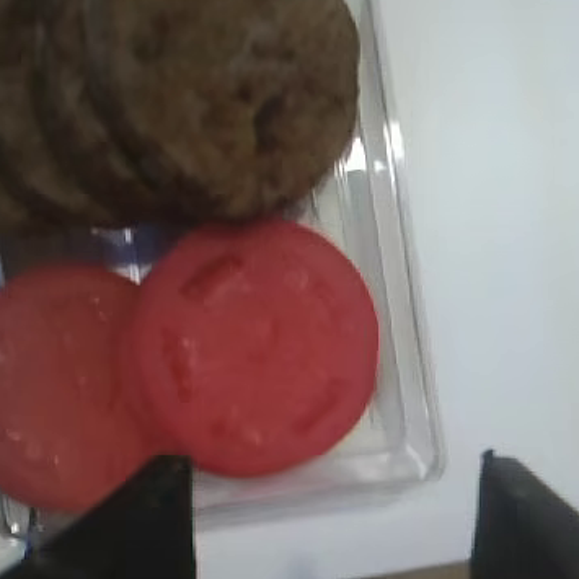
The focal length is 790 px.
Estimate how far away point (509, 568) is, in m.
0.102
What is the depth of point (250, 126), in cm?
24.0
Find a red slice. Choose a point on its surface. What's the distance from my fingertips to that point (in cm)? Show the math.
Where the fingertips would meet: at (335, 515), depth ≈ 12.2 cm
Red slice: at (256, 323), depth ≈ 25.4 cm
Ahead = object depth - fingertip depth = 25.4 - 12.2 = 13.2 cm
Right of the fingertips ≈ -2.6 cm
Down from the fingertips ≈ -3.4 cm
Total distance = √(ahead² + right² + down²) = √(13.2² + (-2.6)² + (-3.4)²) = 13.9 cm
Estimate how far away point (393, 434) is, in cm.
28.2
